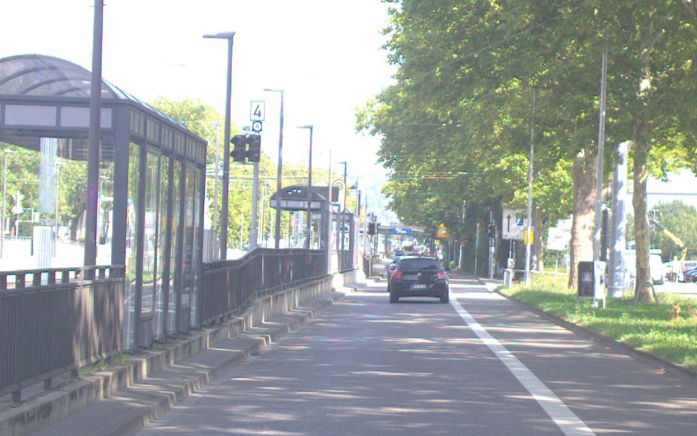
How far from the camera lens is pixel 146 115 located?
71.6 feet

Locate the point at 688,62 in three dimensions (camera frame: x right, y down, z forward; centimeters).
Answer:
(886, -403, 5722)

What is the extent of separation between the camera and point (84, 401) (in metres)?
17.1

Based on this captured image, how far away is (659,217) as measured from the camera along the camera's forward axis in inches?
2376

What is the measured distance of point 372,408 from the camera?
21.2 m

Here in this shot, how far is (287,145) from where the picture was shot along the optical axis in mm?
43958

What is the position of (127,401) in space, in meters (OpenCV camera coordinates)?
(-1.98, 1.63, 19.59)

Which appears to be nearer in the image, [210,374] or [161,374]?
[161,374]

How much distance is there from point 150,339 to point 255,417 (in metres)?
3.23

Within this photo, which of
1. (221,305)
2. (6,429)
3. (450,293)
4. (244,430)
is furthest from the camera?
(450,293)

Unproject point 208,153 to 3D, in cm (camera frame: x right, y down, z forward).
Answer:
(-177, -80, 2781)

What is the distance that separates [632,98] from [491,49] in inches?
203

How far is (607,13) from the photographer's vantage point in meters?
47.5

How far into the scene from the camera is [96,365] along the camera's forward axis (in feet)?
61.4

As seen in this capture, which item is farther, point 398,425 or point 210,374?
point 210,374

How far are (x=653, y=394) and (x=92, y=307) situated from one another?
760 centimetres

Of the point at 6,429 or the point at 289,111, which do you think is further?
the point at 289,111

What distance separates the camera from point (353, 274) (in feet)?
251

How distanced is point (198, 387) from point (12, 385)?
7.49 metres

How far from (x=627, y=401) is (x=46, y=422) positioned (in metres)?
8.71

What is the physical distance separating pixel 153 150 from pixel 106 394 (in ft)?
16.1

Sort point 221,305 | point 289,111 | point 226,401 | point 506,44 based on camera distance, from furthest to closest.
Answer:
1. point 506,44
2. point 289,111
3. point 221,305
4. point 226,401

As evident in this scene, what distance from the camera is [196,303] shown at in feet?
88.7
